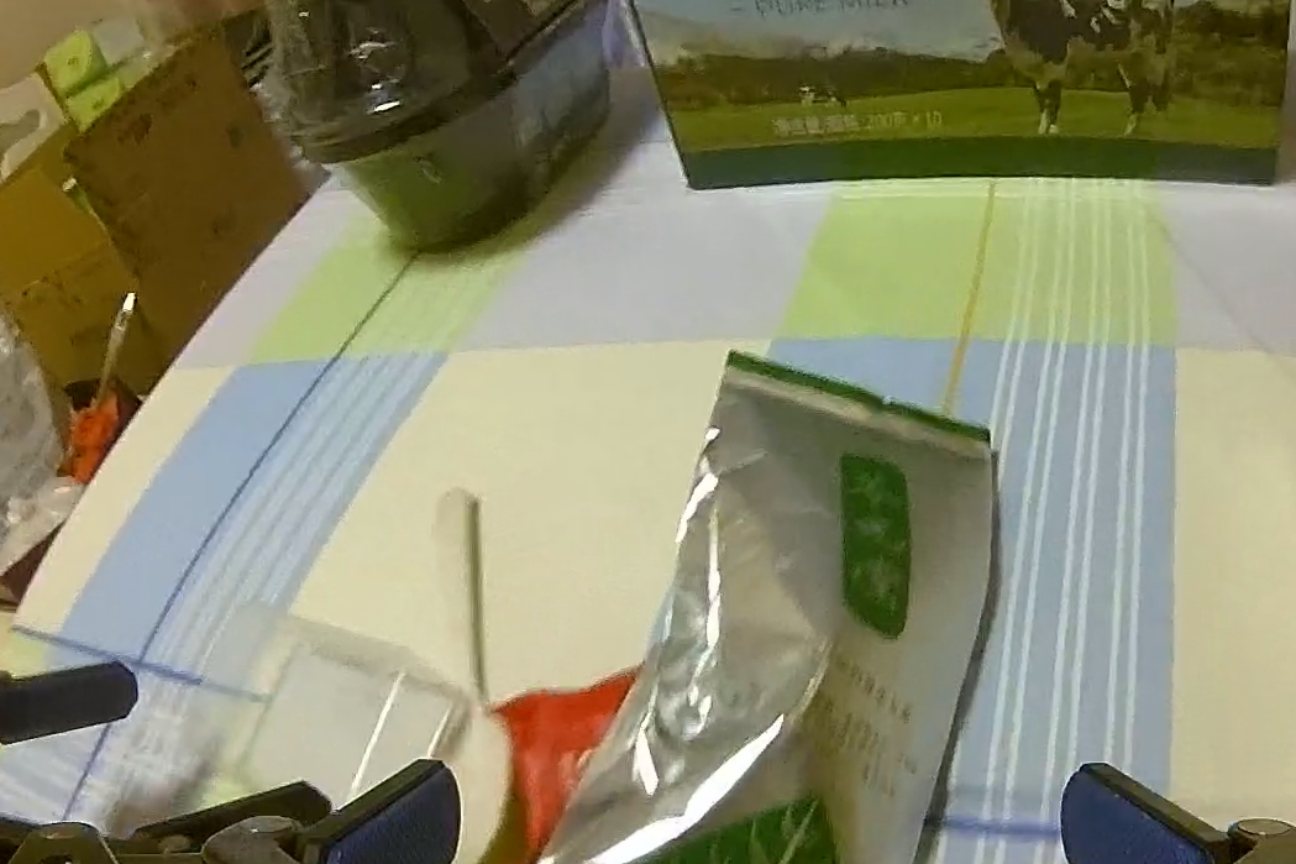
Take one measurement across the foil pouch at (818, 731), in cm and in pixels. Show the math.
Physical span ≈ 7.8 cm
Edge pixels: (640, 672), (939, 771)
Span in the image = √((939 − 640)² + (771 − 672)²) = 315 px
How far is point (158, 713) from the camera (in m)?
0.29
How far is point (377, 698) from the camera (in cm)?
27.4
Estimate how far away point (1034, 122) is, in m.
0.35
